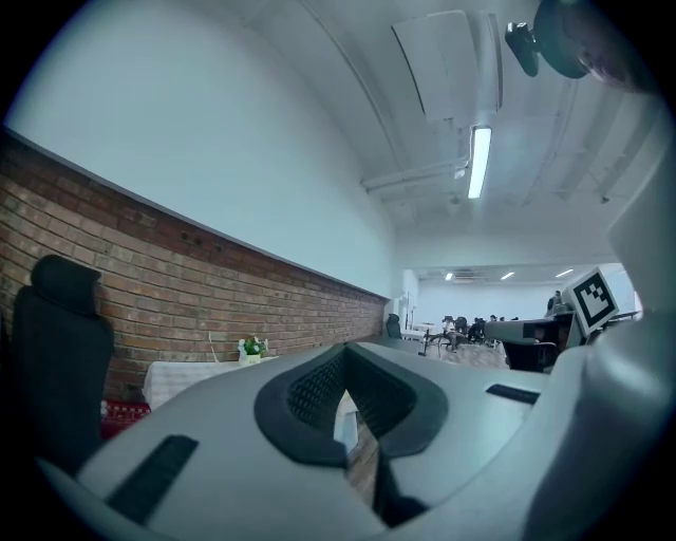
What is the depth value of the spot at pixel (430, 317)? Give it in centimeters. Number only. 589.2
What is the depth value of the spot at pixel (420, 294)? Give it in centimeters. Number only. 635.4
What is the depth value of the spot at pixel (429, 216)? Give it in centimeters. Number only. 311.6
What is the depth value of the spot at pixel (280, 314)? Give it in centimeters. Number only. 108.3
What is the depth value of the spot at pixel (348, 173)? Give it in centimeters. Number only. 167.1
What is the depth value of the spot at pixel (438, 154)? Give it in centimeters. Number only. 173.7
